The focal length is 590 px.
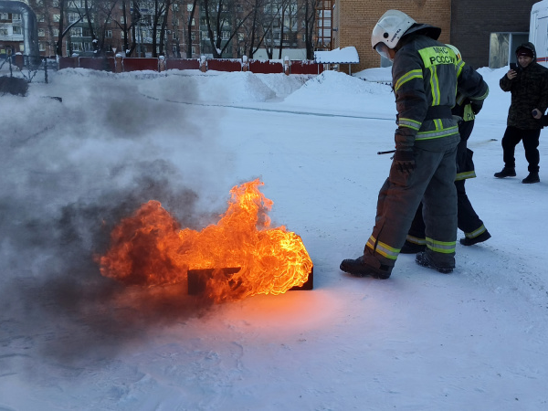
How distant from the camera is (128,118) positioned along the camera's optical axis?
33.1 ft

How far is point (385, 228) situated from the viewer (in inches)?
157

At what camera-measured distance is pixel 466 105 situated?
4.53 m

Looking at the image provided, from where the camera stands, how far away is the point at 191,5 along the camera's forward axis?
51.9 metres

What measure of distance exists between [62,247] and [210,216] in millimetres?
1357

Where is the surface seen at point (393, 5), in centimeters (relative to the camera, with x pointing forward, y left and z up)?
(2907, -588, 984)

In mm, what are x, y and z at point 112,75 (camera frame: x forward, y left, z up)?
(24227, 6554, 5295)

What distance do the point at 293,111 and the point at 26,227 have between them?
1217 cm

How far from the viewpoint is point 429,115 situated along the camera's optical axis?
387 cm

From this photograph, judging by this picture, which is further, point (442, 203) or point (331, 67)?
point (331, 67)

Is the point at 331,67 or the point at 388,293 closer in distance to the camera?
the point at 388,293

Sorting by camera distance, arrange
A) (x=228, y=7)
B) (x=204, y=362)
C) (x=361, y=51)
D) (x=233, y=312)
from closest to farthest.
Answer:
(x=204, y=362) < (x=233, y=312) < (x=361, y=51) < (x=228, y=7)

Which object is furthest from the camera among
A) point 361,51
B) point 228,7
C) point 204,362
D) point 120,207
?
point 228,7

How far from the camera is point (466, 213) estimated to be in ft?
15.4

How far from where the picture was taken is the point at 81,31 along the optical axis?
51908mm

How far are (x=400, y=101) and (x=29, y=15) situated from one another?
1558 centimetres

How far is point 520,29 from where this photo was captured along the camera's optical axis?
92.5ft

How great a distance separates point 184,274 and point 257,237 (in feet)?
1.87

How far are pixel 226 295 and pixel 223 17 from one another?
1988 inches

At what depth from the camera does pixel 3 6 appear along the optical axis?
53.3ft

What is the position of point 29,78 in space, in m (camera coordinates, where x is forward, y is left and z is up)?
(17.49, 7.15, 3.73)

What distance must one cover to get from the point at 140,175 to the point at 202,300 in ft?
11.6

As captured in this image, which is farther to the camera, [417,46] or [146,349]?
[417,46]
